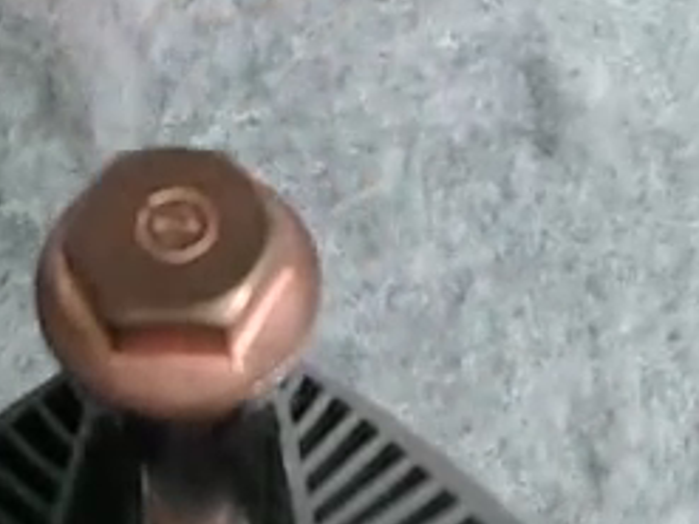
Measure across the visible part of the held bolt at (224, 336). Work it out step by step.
Physical size ~ 1.8 cm
Edges: (100, 401), (318, 287)
Size in pixels = sqrt((318 - 100)**2 + (401 - 287)**2) = 246 px
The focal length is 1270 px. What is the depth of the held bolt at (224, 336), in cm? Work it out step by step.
Depth = focal length * physical size / size in pixels = 1270 * 1.8 / 246 = 9.3 cm
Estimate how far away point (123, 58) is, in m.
0.279
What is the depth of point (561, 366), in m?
0.299
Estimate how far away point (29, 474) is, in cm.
10.7
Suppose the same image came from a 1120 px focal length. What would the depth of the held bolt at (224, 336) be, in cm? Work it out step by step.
Depth = focal length * physical size / size in pixels = 1120 * 1.8 / 246 = 8.2 cm
